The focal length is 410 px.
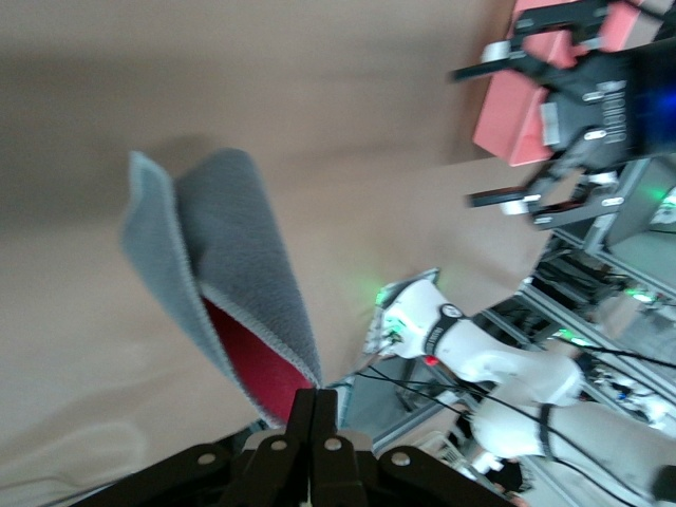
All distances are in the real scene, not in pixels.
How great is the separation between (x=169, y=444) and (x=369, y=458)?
0.79 m

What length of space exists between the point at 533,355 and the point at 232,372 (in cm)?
78.4

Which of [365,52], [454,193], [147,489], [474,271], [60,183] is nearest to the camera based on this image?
[147,489]

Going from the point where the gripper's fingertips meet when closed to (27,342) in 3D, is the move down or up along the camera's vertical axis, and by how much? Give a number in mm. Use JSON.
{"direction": "down", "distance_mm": 42}

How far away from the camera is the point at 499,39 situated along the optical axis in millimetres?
729

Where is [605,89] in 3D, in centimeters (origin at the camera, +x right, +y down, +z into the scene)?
(22.2, -14.2, 34.1)

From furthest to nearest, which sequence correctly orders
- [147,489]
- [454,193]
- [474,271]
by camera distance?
[474,271] → [454,193] → [147,489]

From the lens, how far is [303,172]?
622 millimetres

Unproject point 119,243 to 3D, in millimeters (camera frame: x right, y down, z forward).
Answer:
(-275, -18, 506)

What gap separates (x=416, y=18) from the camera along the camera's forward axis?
1.954 ft

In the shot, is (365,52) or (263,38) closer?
(263,38)

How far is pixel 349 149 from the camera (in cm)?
65.2

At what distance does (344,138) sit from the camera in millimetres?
634

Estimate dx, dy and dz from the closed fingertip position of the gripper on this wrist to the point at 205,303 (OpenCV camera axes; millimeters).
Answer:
(-55, -40, 33)

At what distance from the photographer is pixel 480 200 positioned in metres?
0.39

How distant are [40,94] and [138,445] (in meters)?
0.59

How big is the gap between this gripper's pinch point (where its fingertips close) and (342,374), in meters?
0.91

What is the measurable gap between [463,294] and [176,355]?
0.86 m

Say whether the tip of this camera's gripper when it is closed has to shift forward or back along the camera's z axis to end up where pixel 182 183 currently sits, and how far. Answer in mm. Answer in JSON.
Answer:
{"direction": "forward", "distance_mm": 126}

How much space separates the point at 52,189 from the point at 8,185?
0.04 meters

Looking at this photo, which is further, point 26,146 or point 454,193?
point 454,193

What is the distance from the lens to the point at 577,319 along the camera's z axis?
1.50 metres

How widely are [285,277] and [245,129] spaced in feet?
1.24

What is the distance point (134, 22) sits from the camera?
396 mm

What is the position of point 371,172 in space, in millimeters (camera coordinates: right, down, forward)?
(52, -148, 712)

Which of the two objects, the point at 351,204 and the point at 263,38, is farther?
the point at 351,204

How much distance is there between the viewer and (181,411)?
0.74m
